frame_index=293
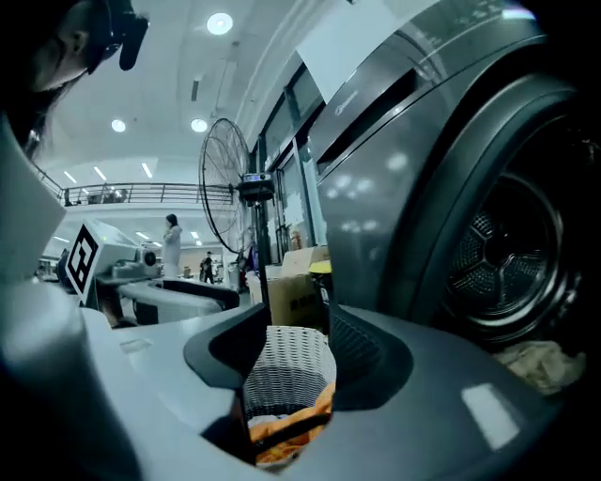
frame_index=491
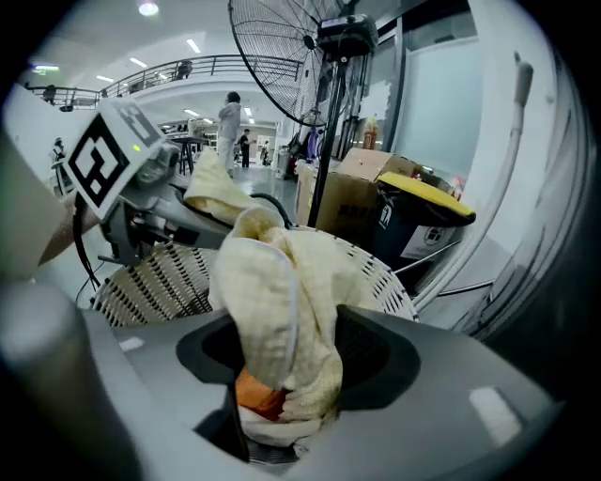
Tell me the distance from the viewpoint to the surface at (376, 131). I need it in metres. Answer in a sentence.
The distance between the camera and the surface at (376, 131) comes out to 0.91 m.
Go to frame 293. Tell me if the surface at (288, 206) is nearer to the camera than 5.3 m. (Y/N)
Y
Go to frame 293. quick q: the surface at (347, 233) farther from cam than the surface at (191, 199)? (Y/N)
N
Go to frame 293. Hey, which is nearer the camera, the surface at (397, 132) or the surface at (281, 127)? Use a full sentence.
Looking at the surface at (397, 132) and the surface at (281, 127), the camera sits closer to the surface at (397, 132).
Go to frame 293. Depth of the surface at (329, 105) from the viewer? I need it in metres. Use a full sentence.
Relative to the camera, the surface at (329, 105) sits at a depth of 0.18 m.
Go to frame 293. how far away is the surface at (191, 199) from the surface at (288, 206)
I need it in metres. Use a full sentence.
From the surface at (288, 206) to the surface at (191, 199) it is 4.06 m.
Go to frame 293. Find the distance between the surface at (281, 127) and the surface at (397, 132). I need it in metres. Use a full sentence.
The surface at (397, 132) lies at a distance from the surface at (281, 127) of about 3.62 m.
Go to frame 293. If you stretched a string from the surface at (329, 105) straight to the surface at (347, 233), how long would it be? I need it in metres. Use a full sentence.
The estimated distance from the surface at (347, 233) to the surface at (329, 105) is 0.21 m.
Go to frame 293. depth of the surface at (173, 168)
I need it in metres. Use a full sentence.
Seen from the camera, the surface at (173, 168) lies at a depth of 3.83 m.
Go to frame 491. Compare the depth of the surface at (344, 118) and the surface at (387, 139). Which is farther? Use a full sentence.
For the surface at (344, 118) versus the surface at (387, 139), the deeper object is the surface at (344, 118).
